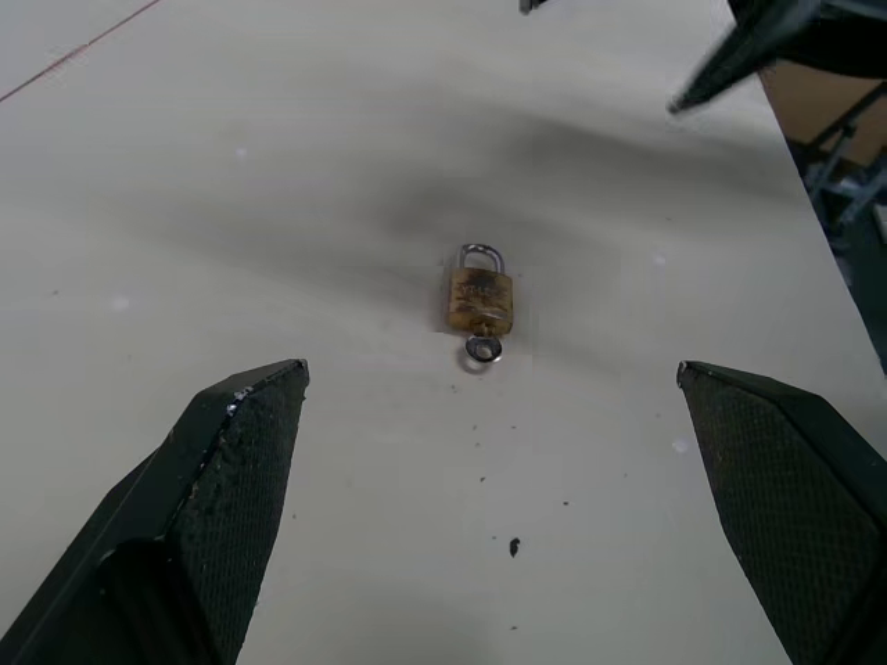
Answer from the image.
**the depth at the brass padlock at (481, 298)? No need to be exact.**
around 0.19 m

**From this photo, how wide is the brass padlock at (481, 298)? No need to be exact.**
around 0.02 m

